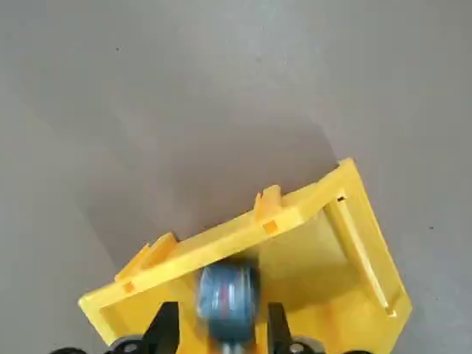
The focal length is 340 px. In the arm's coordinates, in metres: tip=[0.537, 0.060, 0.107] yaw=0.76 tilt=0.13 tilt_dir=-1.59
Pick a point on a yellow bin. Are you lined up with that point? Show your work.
Yellow bin: at (315, 242)
Where the gripper would land: (240, 263)
Offset right in the image ≈ 0.053 m
Offset up in the image ≈ 0.008 m
Image right, in the arm's axes = (cos(yaw), sin(yaw)) = (cos(0.76), sin(0.76)) = (0.725, 0.689)
Image up, in the arm's axes = (-sin(yaw), cos(yaw)) = (-0.689, 0.725)
Move = offset right × image right + offset up × image up = 0.053 × (0.725, 0.689) + 0.008 × (-0.689, 0.725) = (0.033, 0.042) m
Goal = tip + move = (0.537, 0.060) + (0.033, 0.042) = (0.570, 0.102) m
Distance to move = √(0.033² + 0.042²) = 0.053 m
Lined up (within 0.02 m)? 0.053 ≥ 0.02, so no
